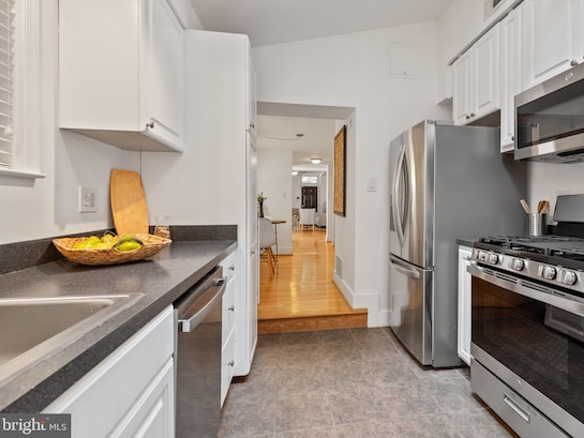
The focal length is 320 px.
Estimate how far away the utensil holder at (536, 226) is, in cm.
204.9
